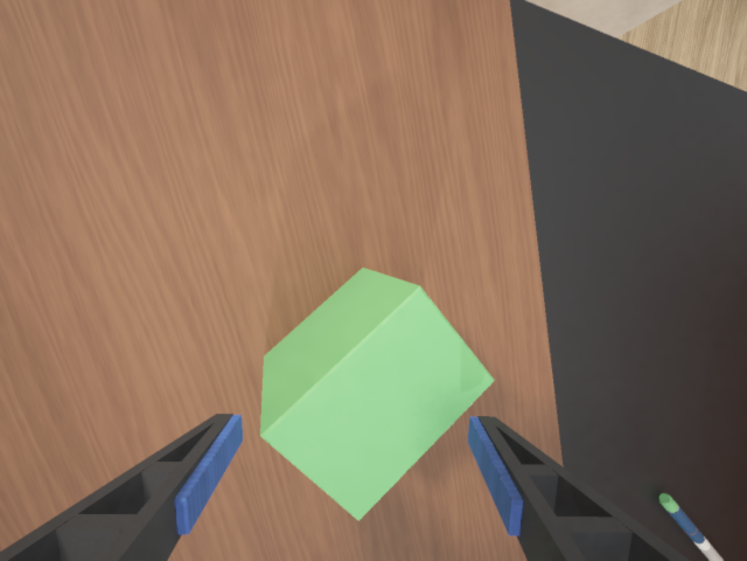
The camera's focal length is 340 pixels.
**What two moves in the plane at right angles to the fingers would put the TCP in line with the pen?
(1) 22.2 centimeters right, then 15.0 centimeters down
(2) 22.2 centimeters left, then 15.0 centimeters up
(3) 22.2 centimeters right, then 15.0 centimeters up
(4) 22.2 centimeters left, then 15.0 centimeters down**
1

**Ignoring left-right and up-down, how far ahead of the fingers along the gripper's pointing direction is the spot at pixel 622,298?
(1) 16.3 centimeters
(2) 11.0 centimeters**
2

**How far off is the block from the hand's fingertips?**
1.2 centimeters.

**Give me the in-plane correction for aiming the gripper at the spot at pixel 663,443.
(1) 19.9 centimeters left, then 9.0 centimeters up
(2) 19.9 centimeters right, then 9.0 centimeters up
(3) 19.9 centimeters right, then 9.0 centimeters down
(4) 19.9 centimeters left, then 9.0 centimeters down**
3

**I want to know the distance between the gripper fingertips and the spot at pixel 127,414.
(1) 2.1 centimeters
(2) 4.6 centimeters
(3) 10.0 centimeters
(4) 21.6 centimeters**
3

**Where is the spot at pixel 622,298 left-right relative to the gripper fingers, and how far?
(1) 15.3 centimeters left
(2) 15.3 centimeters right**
2

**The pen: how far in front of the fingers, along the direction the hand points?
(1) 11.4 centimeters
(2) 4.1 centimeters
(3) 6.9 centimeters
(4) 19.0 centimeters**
1

